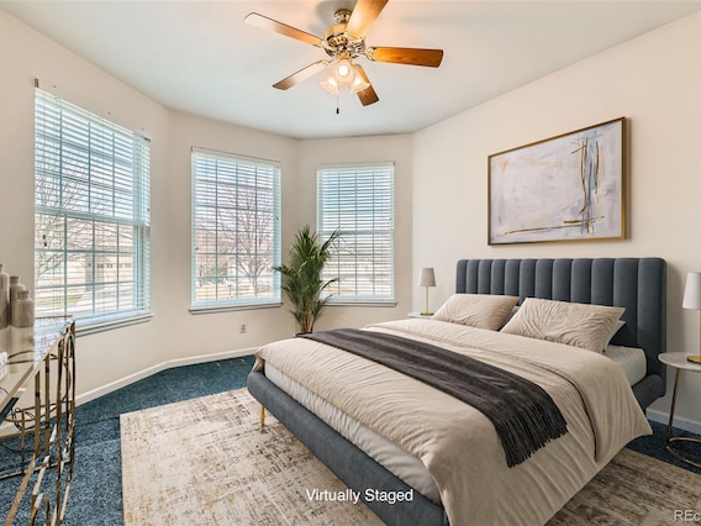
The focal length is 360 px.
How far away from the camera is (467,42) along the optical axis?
2.65 metres

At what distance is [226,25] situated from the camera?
2.49 metres

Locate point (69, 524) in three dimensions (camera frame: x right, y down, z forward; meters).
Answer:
(-1.28, 1.19, 1.66)

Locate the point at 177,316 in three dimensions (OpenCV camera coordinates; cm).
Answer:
(-193, 60, 405)

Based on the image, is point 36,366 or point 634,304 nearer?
point 36,366

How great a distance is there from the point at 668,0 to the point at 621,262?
1710mm

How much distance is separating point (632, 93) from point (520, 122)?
2.94ft

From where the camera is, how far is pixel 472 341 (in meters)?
2.47

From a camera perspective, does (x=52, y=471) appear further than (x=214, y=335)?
No

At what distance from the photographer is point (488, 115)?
368 centimetres

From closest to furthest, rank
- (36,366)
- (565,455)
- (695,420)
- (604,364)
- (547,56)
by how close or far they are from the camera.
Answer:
(36,366) → (565,455) → (604,364) → (695,420) → (547,56)

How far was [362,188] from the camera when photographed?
15.5 feet

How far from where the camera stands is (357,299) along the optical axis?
4706 millimetres

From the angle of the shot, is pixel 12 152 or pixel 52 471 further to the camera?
pixel 12 152

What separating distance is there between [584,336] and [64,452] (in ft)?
10.7

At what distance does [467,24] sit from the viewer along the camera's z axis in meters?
2.44

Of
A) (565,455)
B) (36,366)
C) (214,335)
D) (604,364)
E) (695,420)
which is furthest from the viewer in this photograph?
(214,335)

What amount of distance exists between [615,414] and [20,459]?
11.0 feet

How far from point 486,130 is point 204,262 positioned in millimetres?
3451

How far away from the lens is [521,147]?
3349 mm

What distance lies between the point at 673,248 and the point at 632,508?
175 centimetres

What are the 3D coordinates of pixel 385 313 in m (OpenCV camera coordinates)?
(0.46, 0.64, 4.62)

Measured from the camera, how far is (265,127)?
4433mm
